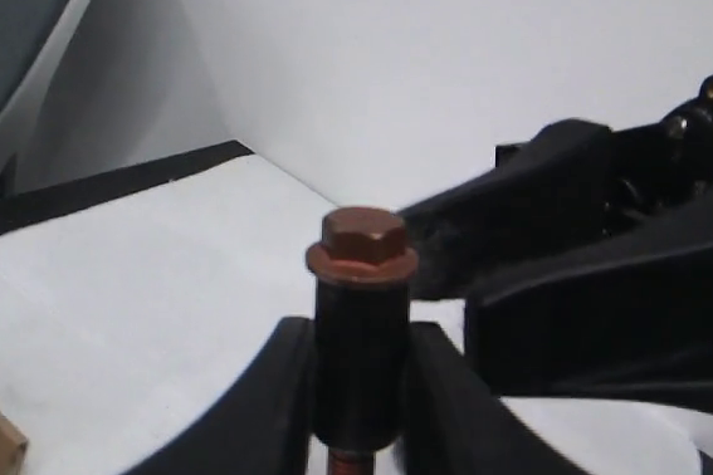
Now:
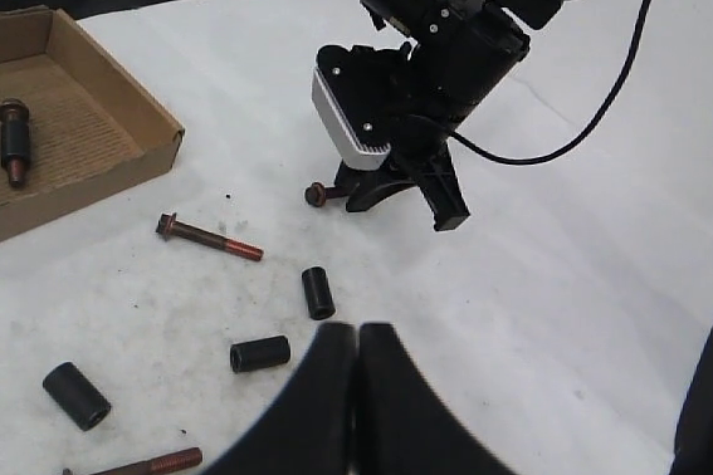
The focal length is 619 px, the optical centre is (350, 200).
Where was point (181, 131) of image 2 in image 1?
[23, 444]
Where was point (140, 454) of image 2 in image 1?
out of view
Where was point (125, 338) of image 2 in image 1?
out of view
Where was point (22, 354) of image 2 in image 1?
out of view
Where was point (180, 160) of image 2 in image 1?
[27, 470]
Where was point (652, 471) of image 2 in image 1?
out of view
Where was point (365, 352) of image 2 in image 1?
on the gripper
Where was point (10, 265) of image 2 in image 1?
out of view
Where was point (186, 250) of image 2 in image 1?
out of view
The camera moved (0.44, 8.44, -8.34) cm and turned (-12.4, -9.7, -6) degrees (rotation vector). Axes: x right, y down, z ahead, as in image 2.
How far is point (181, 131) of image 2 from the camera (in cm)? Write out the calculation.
Same point in image 1: (23, 444)
Lens distortion: small
Corrected for the turn = (23, 444) rotated by (12.4, 9.7, 6) degrees = (146, 262)
Disparity in y = 262 - 131 = 131 px
Pixels from centre = 262 - 200 = 62 px
Depth = (focal length * move down - pixels from centre * move ahead) / disparity = (619 * 8.44 - 62 * (-8.34)) / 131 = (5224.36 - (-517.08)) / 131 = 5741.44 / 131 = 43.8 cm
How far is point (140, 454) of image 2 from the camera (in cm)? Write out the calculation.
Same point in image 1: out of view, so can't triangulate
Depth by eye: about 32.9 cm
